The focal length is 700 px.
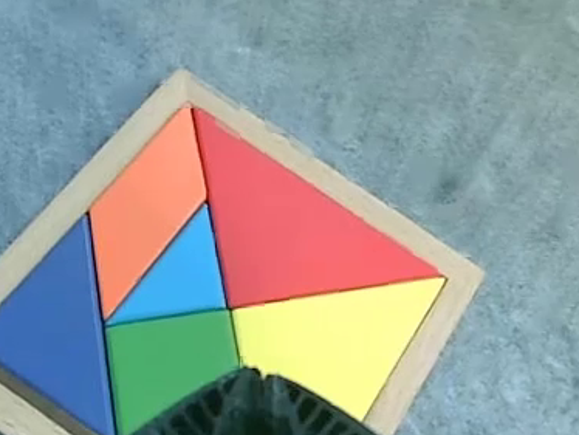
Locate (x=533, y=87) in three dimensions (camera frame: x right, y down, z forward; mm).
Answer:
(94, -50, 270)

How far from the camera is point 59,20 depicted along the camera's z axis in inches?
9.58

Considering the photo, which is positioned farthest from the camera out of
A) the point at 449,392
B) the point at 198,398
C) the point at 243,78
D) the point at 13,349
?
the point at 243,78

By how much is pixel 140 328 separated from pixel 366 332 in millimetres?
66

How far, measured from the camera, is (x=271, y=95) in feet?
0.810

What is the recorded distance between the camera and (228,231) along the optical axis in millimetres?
212

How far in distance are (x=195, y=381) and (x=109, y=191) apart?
6.3 cm

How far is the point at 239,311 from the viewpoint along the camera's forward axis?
0.662ft

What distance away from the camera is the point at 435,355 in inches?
8.23

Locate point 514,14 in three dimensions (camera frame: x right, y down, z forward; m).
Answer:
(0.090, -0.081, 0.284)

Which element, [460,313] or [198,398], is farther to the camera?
[460,313]

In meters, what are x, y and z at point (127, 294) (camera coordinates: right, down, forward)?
(-0.046, 0.022, 0.198)

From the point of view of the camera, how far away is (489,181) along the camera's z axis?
249 mm

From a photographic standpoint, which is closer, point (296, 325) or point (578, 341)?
point (296, 325)

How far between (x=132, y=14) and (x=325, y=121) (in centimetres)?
7.7

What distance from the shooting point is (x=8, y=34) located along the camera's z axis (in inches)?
9.35

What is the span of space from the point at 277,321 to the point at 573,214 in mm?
119

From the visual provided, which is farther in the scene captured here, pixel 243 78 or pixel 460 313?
pixel 243 78

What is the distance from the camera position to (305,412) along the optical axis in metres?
0.113

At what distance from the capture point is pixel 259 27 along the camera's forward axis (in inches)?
10.15

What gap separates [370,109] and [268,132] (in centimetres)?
4.4

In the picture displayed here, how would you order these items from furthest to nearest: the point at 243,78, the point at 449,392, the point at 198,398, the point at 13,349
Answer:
the point at 243,78 > the point at 449,392 > the point at 13,349 > the point at 198,398

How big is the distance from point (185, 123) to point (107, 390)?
87mm
